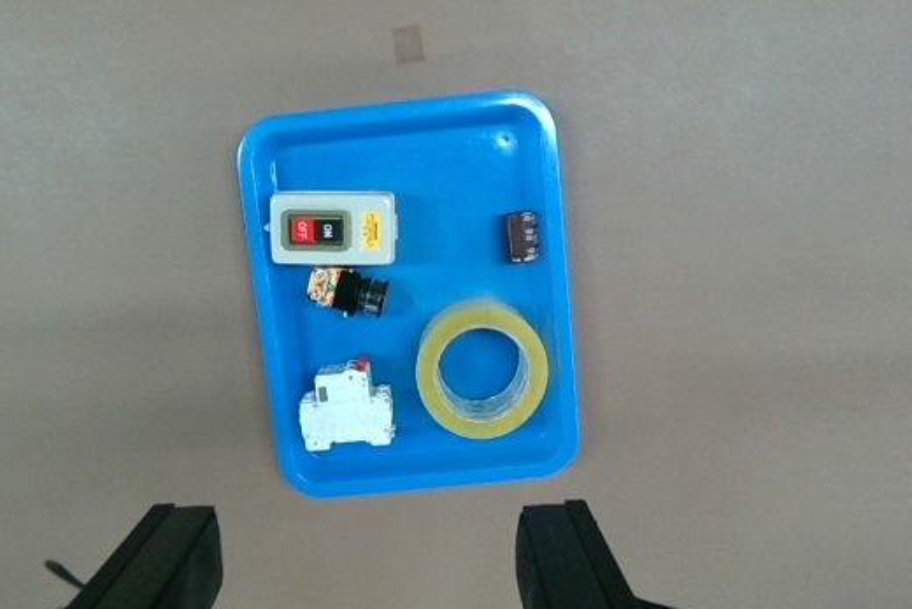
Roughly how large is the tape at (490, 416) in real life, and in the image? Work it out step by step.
Actual span ≈ 11.8 cm
Edges: (482, 299), (482, 437)
Span in the image = 437 − 299 = 138 px
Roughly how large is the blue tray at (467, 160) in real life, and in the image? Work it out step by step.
Actual span ≈ 32.8 cm
Edges: (391, 104), (431, 487)
Span in the image = √((431 − 391)² + (487 − 104)²) = 385 px
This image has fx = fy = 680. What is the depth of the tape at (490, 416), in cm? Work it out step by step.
Distance = focal length × actual span / span in the image = 680 × 11.8 / 138 = 58.1 cm
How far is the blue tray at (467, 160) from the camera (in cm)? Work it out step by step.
Distance = focal length × actual span / span in the image = 680 × 32.8 / 385 = 57.9 cm
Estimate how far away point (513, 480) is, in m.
0.591
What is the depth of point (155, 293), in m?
0.607
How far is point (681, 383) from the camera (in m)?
0.612
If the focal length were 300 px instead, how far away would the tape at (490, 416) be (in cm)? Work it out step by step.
Distance = focal length × actual span / span in the image = 300 × 11.8 / 138 = 25.7 cm
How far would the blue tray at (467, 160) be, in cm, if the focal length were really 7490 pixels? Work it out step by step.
Distance = focal length × actual span / span in the image = 7490 × 32.8 / 385 = 638.1 cm
